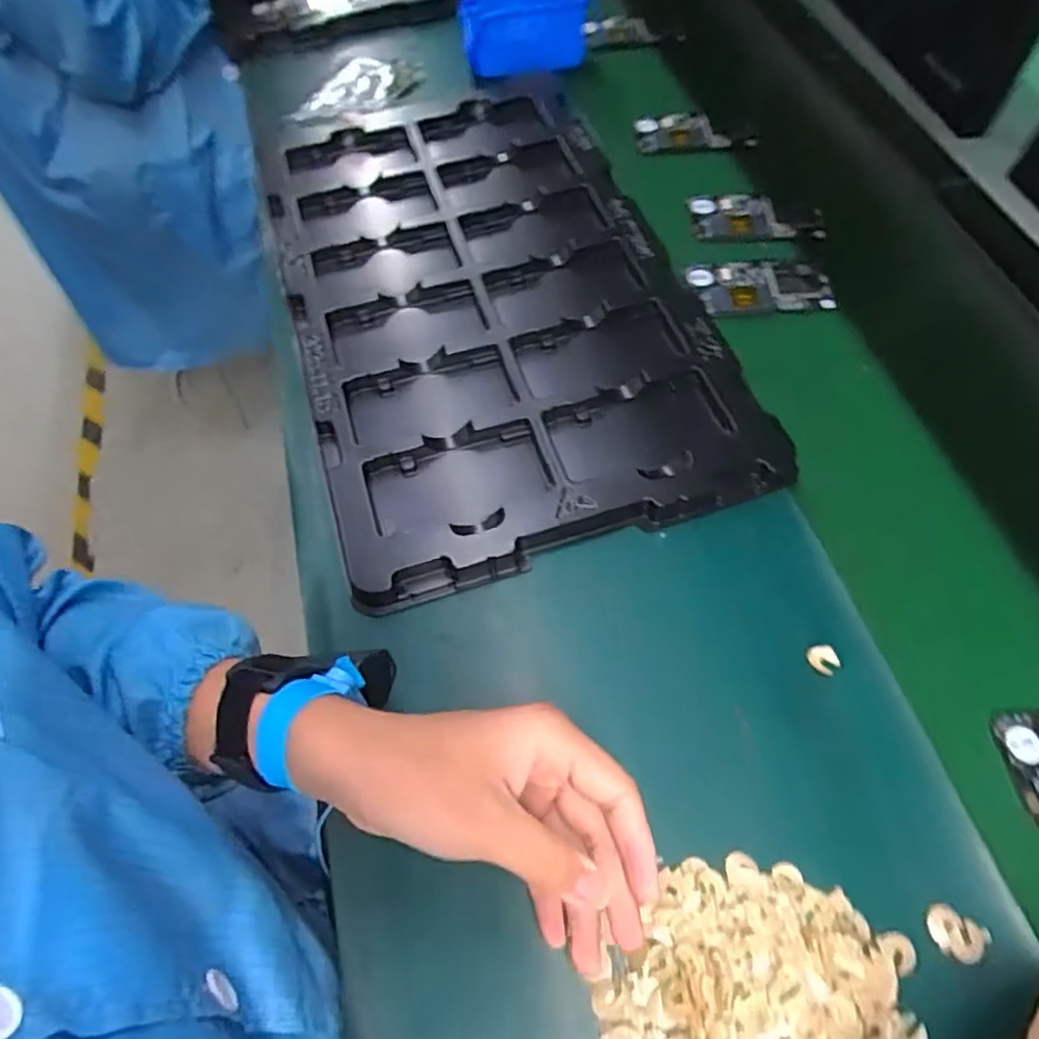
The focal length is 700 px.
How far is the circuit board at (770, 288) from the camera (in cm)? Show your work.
Endpoints: (692, 290), (830, 285)
Real span ≈ 12.3 cm
Apparent span = √((830 − 692)² + (290 − 285)²) = 138 px
Distance from the camera = focal length × real span ÷ apparent span = 700 × 12.3 ÷ 138 = 62.4 cm
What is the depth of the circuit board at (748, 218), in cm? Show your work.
Endpoints: (690, 218), (823, 218)
Real span ≈ 12.9 cm
Apparent span = 823 − 690 = 133 px
Distance from the camera = focal length × real span ÷ apparent span = 700 × 12.9 ÷ 133 = 67.9 cm
